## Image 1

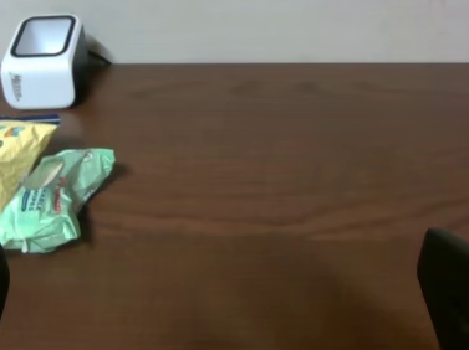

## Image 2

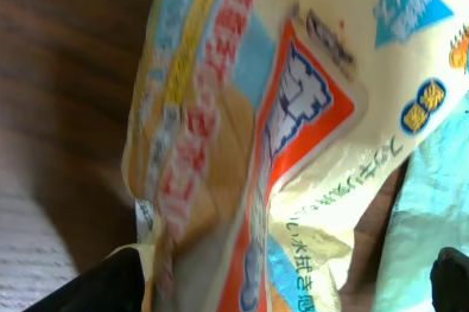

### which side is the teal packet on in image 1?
left

